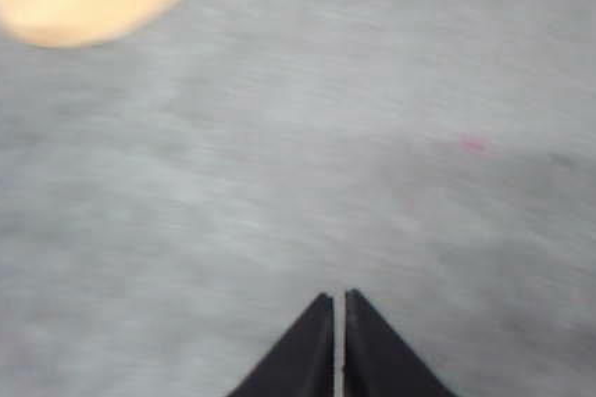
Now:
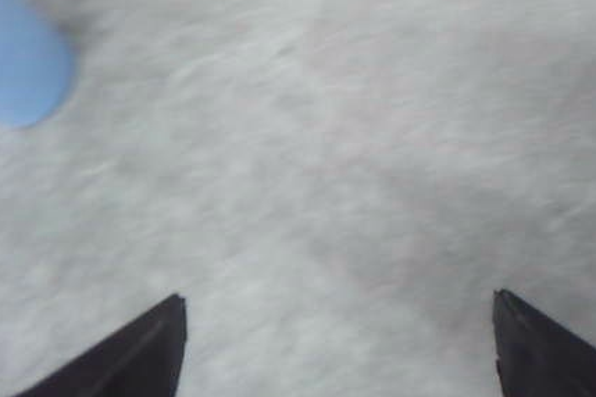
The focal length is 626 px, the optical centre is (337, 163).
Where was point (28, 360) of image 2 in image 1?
out of view
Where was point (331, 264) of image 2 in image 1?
[210, 292]
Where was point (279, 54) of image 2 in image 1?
[155, 111]
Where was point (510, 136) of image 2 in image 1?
[362, 161]
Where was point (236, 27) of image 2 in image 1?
[113, 91]
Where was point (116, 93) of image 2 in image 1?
out of view
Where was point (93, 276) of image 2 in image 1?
out of view
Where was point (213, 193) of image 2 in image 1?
[93, 243]
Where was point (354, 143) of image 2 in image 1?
[228, 181]
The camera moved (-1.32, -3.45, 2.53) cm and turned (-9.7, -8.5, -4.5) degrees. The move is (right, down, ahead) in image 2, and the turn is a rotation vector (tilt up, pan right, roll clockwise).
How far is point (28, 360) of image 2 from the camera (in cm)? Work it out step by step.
Same point in image 1: out of view, so can't triangulate
Depth by eye ≈ 28.6 cm
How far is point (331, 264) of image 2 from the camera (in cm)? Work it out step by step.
Same point in image 1: (210, 292)
Lens distortion: small
Without the rotation = (210, 292) rotated by (9.7, 8.5, 4.5) degrees = (301, 176)
Shift in y = 176 − 264 = -88 px
Pixels from centre = 176 − 163 = 13 px
Depth = (focal length × move down − pixels from centre × move ahead) ÷ shift = (626 × (-3.45) − 13 × 2.53) ÷ (-88) = (-2159.7 − 32.89) ÷ (-88) = -2192.59 ÷ (-88) = 24.9 cm
